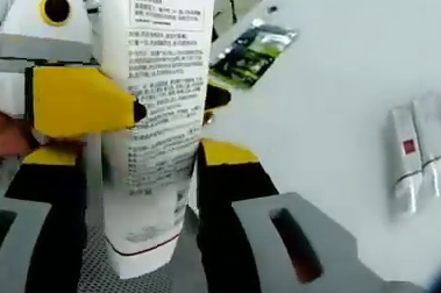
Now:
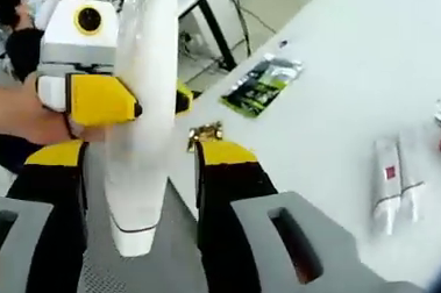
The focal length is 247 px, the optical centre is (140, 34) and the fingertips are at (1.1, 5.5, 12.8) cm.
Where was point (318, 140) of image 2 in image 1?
[323, 111]
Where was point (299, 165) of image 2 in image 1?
[306, 141]
